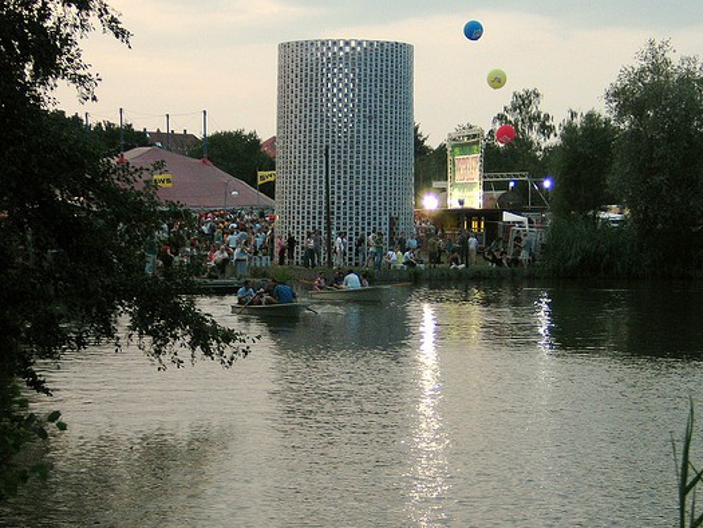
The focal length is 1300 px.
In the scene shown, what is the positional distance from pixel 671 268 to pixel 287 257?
53.2ft

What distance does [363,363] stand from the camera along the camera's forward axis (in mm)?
22160

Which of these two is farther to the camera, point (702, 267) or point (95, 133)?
point (702, 267)

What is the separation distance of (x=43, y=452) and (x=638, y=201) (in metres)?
43.8

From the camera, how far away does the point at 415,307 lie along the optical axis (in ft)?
119

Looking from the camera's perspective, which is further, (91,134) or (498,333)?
(498,333)

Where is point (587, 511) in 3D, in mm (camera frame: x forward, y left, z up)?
(11046, -2004, -2100)

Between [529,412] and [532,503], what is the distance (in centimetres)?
544

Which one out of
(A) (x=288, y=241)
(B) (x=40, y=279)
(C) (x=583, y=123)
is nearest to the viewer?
(B) (x=40, y=279)

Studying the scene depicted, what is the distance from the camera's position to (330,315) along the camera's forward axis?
108ft

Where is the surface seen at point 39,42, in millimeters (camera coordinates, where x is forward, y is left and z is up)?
(14184, 3376, 2397)

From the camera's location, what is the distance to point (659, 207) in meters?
53.8

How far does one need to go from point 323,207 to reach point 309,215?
0.65 m

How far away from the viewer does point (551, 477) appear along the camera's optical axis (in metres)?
12.5

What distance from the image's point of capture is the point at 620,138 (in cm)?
5584

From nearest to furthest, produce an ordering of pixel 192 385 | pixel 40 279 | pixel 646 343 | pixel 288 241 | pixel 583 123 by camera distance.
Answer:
pixel 40 279 → pixel 192 385 → pixel 646 343 → pixel 288 241 → pixel 583 123

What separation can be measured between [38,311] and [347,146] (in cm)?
3809

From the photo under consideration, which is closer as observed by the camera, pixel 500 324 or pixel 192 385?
pixel 192 385

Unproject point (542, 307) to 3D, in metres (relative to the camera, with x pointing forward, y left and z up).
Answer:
(36.36, -5.34, -1.21)

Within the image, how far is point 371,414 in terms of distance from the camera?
16.4 metres

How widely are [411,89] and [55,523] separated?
145 ft

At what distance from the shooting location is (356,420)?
1594cm

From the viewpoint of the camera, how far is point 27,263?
14.8m
